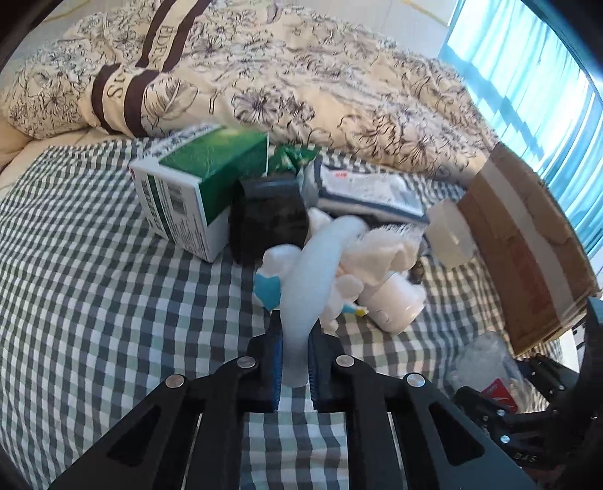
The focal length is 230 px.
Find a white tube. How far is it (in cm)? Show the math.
Position in the image: (308, 283)
Endpoints: (282, 285), (326, 303)
Apparent size = √((326 - 282)² + (303 - 285)²) = 48 px
True size ≈ 2.4 cm
Depth = focal length · true size / apparent size = 230 · 2.4 / 48 = 11.5 cm
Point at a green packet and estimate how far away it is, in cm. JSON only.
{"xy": [287, 159], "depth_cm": 24.9}
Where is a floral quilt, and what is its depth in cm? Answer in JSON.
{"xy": [245, 62], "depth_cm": 34.4}
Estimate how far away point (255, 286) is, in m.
0.154
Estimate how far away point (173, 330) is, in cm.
14.6
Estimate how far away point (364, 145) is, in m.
0.316
